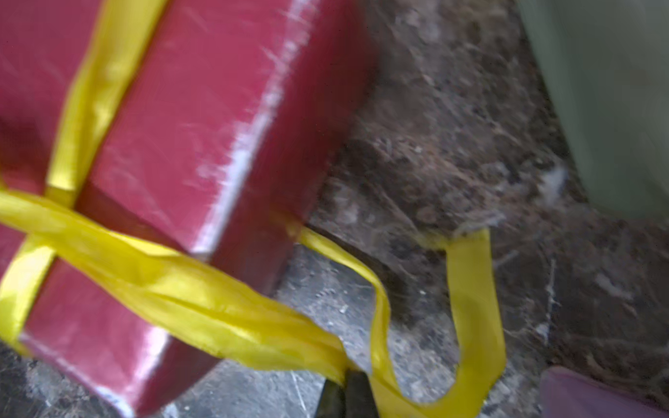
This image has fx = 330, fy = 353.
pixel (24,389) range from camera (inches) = 8
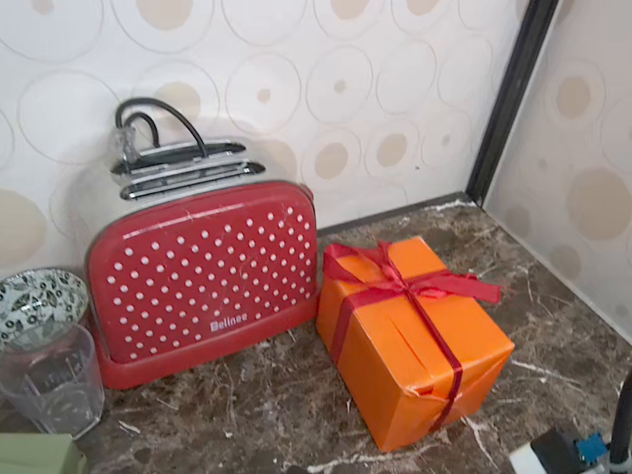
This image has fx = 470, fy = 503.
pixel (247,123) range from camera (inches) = 25
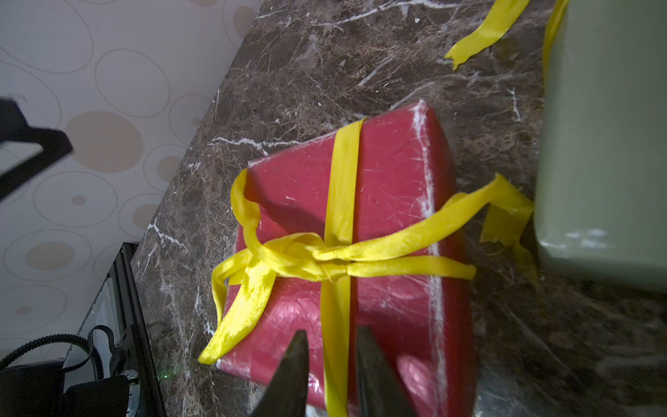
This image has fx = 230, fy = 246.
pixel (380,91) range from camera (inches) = 9
